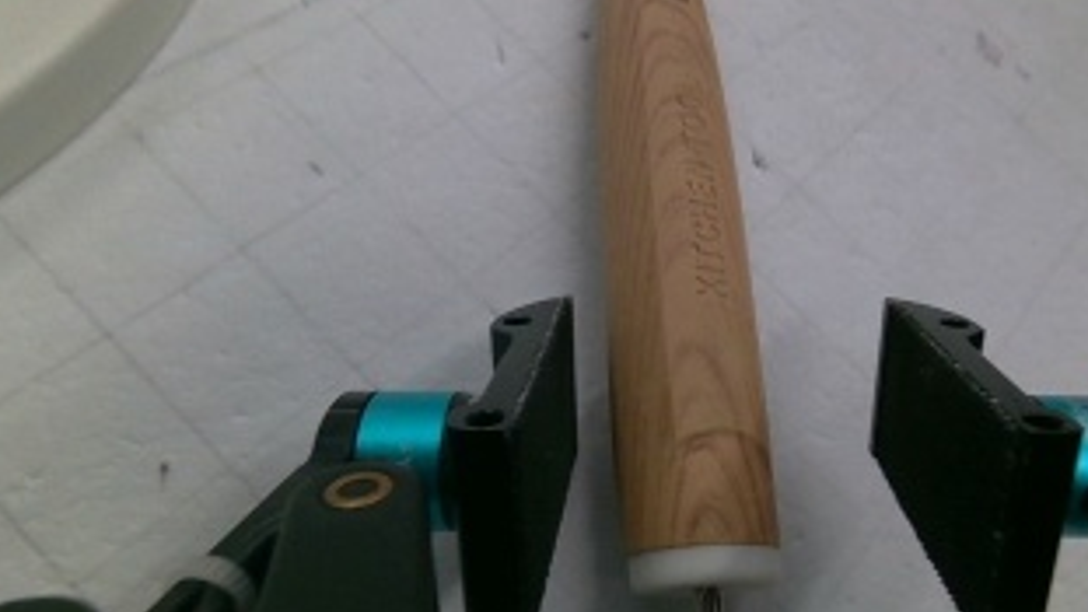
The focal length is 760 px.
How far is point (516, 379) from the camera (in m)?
0.073
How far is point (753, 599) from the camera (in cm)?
11.0
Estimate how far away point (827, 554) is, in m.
0.116
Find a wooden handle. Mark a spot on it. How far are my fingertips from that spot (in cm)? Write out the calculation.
Where the fingertips would meet: at (719, 375), depth ~ 11.4 cm
Wooden handle: at (683, 323), depth ~ 10.1 cm
Ahead = object depth - fingertip depth = 10.1 - 11.4 = -1.3 cm
Right of the fingertips ~ -0.6 cm
Down from the fingertips ~ -0.8 cm
Straight-line distance = sqrt(ahead**2 + right**2 + down**2) = sqrt((-1.3)**2 + (-0.6)**2 + (-0.8)**2) = 1.6 cm
